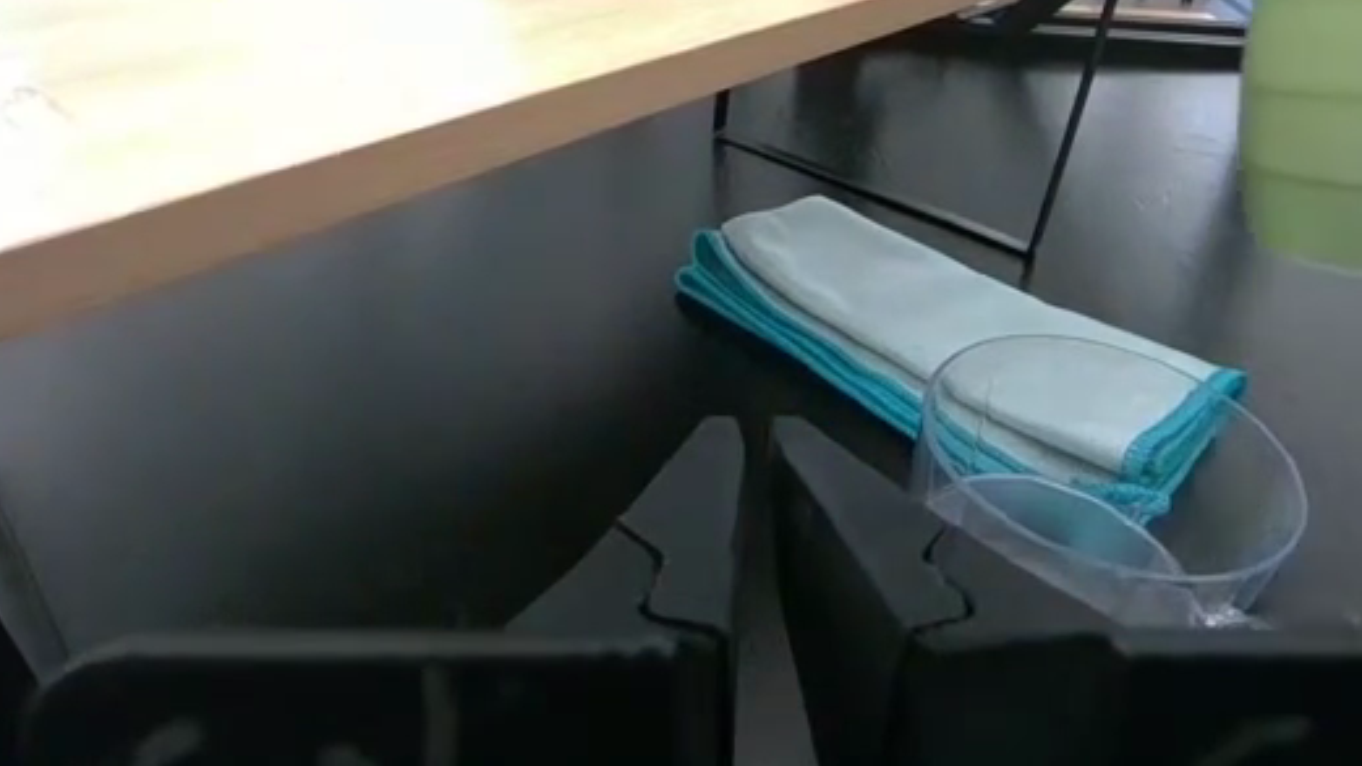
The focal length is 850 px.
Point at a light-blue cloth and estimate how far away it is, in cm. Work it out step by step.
Pixel: (856, 296)
Endpoints: (693, 251), (1197, 462)
Span in the image = sqrt((1197 - 693)**2 + (462 - 251)**2) = 546 px
Real span ~ 20.2 cm
Depth = focal length * real span / span in the image = 850 * 20.2 / 546 = 31.4 cm
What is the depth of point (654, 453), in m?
0.288
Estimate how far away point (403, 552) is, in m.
0.251
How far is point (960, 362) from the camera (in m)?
0.302
